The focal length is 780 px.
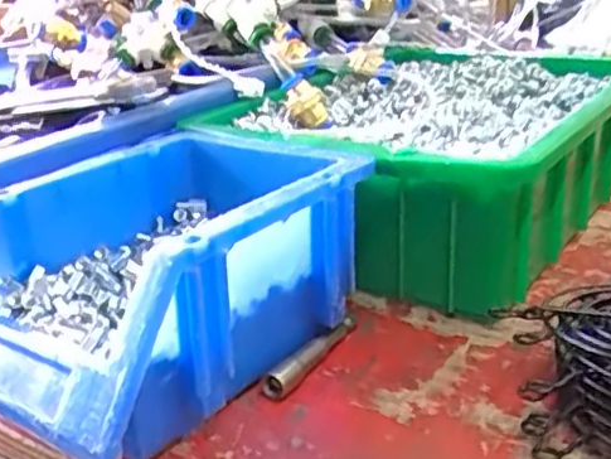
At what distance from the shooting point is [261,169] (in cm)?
33.9

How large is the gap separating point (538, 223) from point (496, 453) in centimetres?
12.8

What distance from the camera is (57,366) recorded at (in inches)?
9.36

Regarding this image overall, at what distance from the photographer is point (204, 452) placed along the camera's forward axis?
0.256 meters

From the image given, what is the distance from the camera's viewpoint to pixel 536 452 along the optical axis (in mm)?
252

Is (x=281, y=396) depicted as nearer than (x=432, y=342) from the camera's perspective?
Yes

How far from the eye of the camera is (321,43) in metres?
0.500

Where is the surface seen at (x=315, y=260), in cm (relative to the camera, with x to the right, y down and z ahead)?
(0.4, 1.2, 30.2)

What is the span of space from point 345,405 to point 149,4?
324 millimetres

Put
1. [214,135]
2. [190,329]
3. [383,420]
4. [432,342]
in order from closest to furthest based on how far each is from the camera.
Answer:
[190,329] < [383,420] < [432,342] < [214,135]

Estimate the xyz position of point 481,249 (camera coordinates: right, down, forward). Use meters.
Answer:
(0.077, 0.009, 0.347)

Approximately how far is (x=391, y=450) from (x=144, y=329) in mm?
93

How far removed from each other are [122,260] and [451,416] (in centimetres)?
14.3

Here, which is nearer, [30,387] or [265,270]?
[30,387]

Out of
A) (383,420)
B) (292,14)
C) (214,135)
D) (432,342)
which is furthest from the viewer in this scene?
(292,14)

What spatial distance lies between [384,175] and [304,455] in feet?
0.400

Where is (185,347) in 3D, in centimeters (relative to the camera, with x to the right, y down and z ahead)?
(-3.8, 3.7, 24.7)

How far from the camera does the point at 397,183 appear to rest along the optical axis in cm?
32.5

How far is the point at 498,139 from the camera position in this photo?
38.1 cm

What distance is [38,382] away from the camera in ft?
0.792

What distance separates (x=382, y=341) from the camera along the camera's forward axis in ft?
1.069

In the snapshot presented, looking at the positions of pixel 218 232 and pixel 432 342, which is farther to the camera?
pixel 432 342

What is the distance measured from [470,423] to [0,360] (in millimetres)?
159
